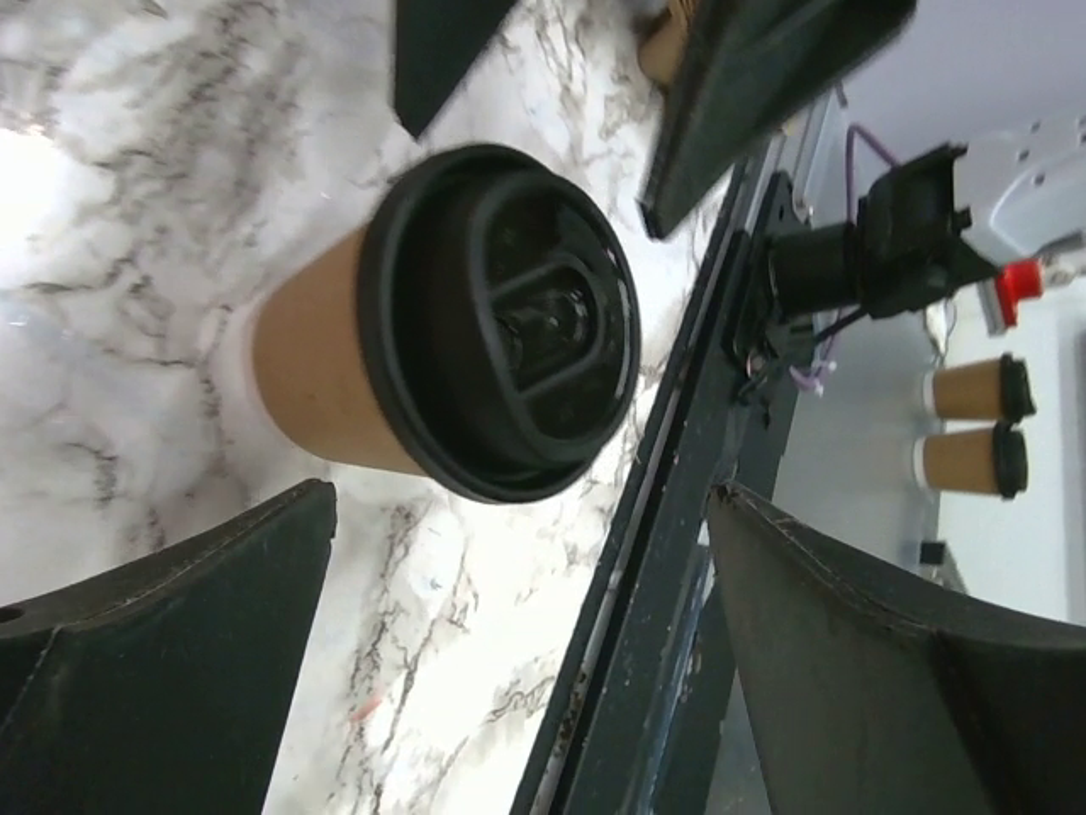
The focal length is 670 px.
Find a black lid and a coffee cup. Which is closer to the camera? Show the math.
Black lid: at (506, 323), depth: about 14.7 cm
Coffee cup: at (981, 462), depth: about 73.4 cm
Depths: 14.7 < 73.4
Answer: black lid
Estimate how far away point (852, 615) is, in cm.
8.1
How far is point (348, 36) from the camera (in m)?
0.245
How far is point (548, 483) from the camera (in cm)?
16.8
